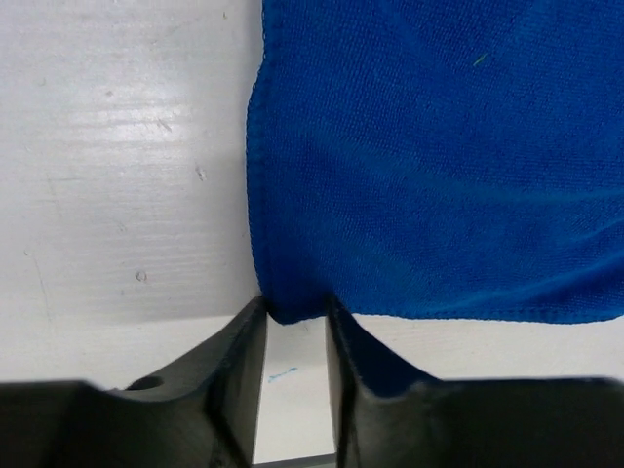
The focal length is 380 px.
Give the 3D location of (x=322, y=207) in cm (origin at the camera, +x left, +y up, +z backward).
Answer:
(-0.1, 1.0, -12.7)

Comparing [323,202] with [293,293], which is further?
[293,293]

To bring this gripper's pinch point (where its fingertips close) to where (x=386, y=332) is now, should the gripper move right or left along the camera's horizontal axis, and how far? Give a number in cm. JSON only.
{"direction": "right", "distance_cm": 3.9}

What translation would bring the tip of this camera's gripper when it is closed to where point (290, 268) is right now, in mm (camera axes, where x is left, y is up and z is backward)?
(2, 13, 9)

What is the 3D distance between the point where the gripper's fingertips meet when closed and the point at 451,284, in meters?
0.063

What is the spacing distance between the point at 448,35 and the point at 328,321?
3.79 inches

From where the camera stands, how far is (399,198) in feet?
0.423

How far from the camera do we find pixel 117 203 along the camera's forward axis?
0.118 m

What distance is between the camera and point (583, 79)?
0.372 feet

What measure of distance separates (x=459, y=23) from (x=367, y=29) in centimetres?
2.6

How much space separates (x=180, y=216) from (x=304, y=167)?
0.044 meters

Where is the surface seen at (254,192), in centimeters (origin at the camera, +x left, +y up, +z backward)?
(2.0, 1.4, -12.0)

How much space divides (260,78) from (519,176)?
0.293ft

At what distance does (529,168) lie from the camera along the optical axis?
125mm

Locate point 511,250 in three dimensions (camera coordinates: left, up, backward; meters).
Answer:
(-0.076, -0.005, -0.149)

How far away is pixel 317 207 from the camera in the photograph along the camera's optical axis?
126mm

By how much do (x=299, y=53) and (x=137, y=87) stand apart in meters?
0.044

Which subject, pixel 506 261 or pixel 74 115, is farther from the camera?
pixel 506 261

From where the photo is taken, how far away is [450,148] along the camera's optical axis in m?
0.119

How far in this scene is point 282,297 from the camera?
14.5 centimetres

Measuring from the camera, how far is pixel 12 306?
5.32 inches

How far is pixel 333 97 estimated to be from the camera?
105 mm

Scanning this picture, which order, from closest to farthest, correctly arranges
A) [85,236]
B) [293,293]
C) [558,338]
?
[85,236]
[293,293]
[558,338]

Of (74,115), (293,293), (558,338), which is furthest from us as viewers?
(558,338)

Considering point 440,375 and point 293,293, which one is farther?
point 440,375

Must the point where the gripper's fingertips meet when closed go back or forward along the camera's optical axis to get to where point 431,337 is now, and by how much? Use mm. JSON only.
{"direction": "forward", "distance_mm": 27}

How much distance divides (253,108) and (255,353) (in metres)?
0.065
